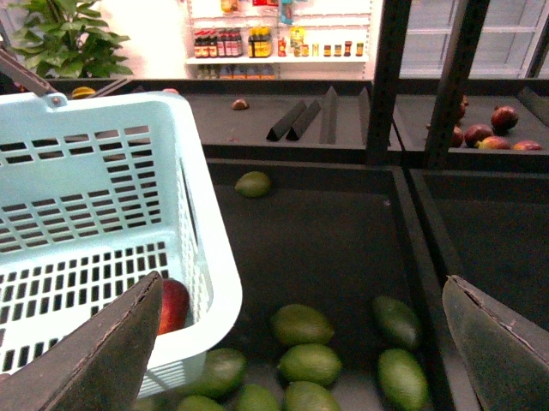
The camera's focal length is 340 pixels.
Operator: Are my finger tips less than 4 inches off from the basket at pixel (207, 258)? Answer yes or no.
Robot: No.
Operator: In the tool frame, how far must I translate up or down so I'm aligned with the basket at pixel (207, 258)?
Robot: Down 3.2 inches.
